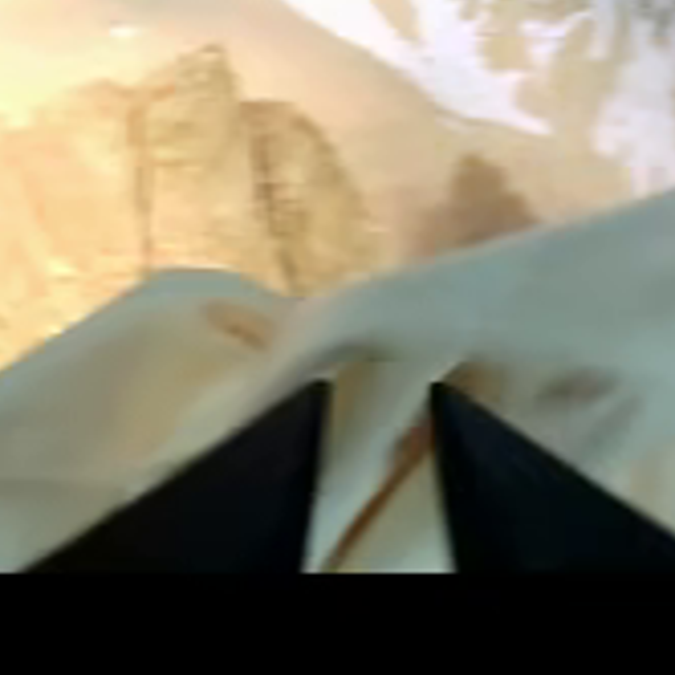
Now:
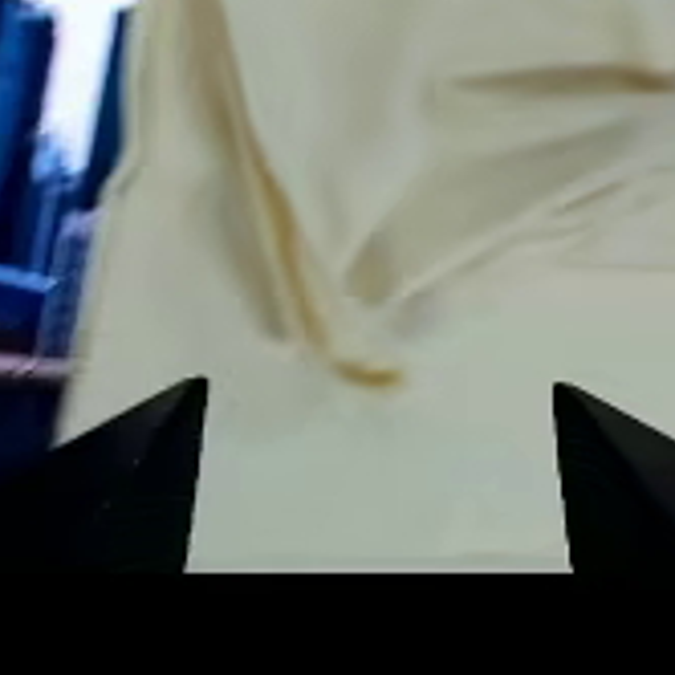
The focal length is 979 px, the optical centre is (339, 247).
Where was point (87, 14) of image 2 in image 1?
out of view
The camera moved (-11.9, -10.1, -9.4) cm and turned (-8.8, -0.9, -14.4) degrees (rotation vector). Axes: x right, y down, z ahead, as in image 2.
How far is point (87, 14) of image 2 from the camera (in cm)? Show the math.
Match in image 1: out of view, so can't triangulate
Depth ~ 27.2 cm
